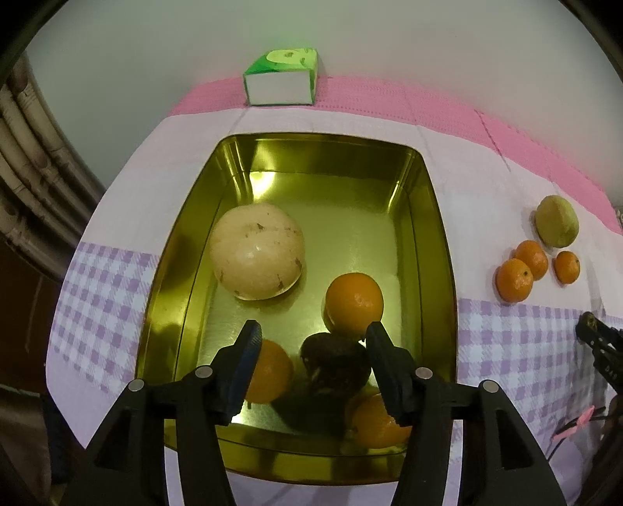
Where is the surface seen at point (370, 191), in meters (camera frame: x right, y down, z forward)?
(0.055, -0.067, 0.214)

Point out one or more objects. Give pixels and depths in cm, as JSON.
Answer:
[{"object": "dark brown fruit", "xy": [334, 362], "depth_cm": 12.3}, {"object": "gold tin", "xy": [444, 249], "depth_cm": 13.4}, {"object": "large pale round fruit", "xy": [256, 251], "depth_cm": 13.5}]

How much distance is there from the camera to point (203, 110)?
0.984ft

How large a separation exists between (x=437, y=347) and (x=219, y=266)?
5.67 inches

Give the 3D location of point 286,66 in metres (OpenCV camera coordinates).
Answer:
(-0.035, -0.265, 0.242)

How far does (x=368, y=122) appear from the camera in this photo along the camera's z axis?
27.2 centimetres

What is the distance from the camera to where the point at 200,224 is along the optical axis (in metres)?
0.173

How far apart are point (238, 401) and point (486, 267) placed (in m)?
0.223

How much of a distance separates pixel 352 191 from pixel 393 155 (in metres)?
0.051

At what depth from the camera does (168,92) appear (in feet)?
1.225

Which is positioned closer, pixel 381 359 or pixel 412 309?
pixel 381 359

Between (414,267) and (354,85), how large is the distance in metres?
0.343

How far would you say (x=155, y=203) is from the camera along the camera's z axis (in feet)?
0.699

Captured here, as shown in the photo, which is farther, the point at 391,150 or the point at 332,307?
the point at 391,150

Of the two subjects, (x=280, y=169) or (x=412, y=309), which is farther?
(x=280, y=169)

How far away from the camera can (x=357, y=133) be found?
0.259m

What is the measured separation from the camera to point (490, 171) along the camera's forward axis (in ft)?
0.798

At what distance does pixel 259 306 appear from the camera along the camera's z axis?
0.168 meters
